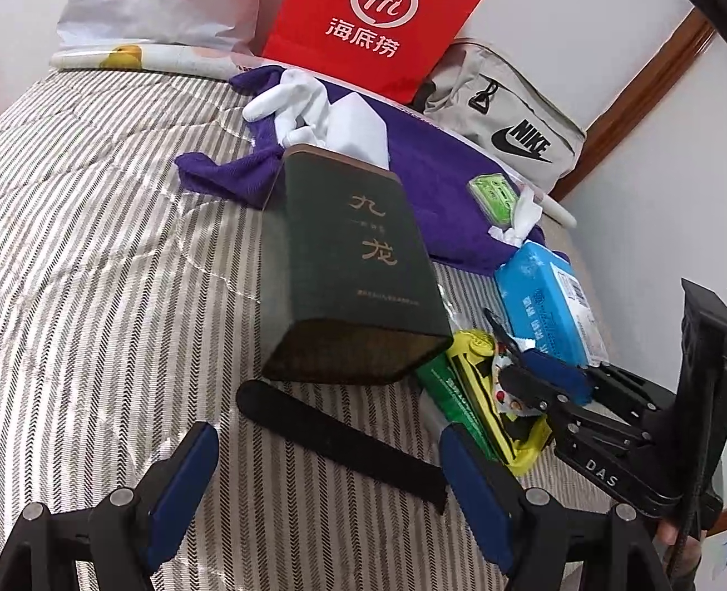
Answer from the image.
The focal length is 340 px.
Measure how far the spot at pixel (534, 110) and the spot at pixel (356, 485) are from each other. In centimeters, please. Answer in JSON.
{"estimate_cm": 59.4}
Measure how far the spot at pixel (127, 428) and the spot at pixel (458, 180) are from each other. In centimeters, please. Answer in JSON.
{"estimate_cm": 42.2}
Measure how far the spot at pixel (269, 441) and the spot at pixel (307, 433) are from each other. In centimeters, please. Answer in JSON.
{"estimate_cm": 1.9}
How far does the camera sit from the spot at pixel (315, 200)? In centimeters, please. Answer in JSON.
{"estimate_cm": 15.9}
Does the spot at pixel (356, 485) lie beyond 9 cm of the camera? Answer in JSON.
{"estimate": true}
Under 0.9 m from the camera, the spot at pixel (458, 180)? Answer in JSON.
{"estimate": true}
